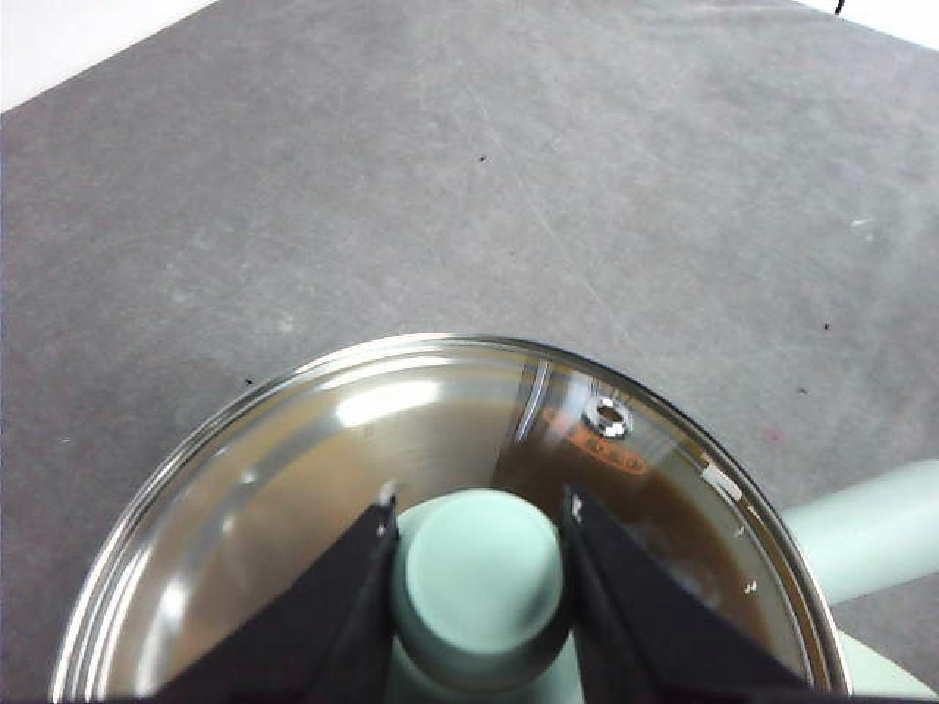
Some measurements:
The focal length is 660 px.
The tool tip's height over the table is 17.7 cm.
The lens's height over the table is 29.4 cm.
